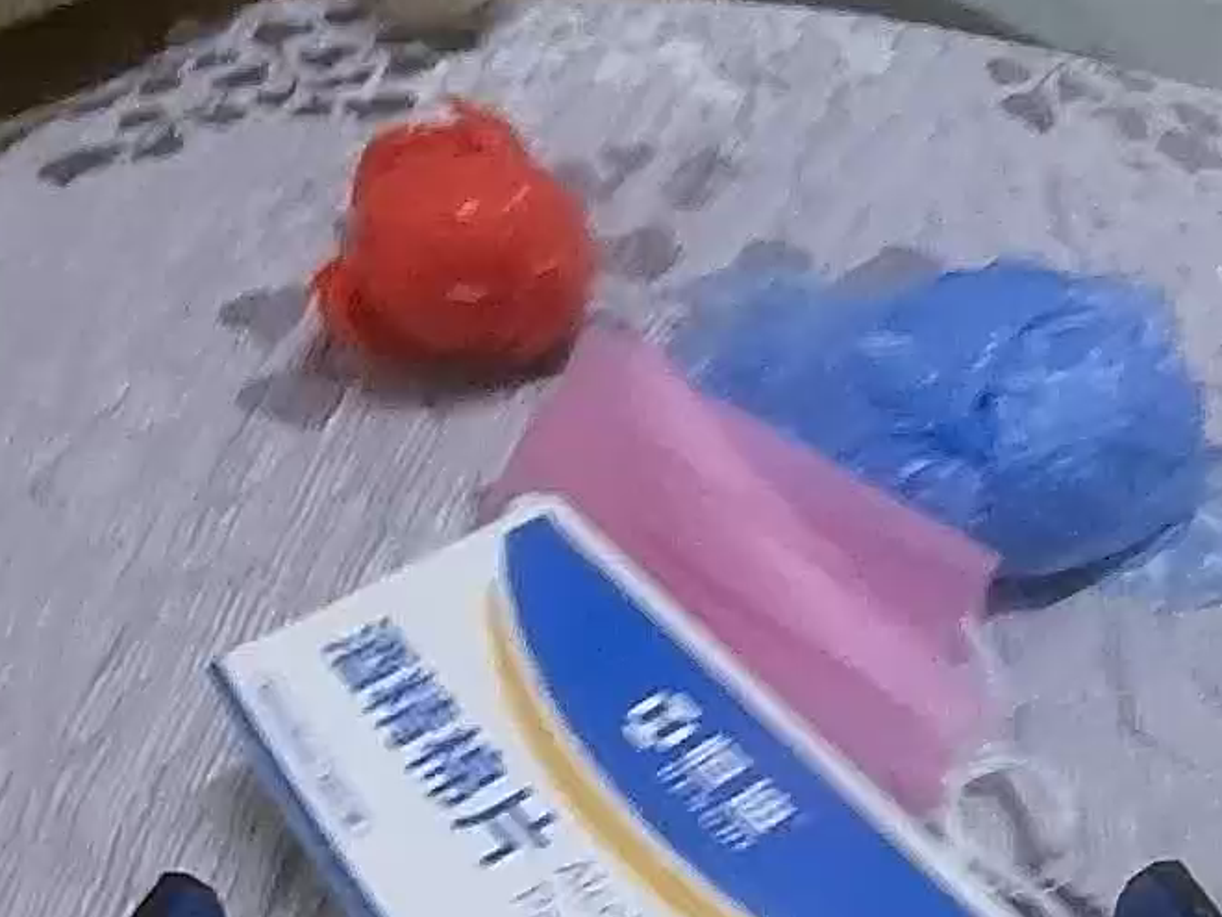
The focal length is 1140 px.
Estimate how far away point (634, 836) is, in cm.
11.7
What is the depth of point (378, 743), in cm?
12.5
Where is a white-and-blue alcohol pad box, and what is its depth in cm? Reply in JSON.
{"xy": [674, 906], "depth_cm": 11.1}
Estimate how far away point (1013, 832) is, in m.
0.152
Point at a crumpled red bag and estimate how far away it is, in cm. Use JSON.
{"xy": [461, 249], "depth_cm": 20.6}
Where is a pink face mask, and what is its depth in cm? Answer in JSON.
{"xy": [767, 573], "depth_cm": 15.2}
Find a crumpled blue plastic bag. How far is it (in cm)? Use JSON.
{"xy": [989, 406], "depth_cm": 17.3}
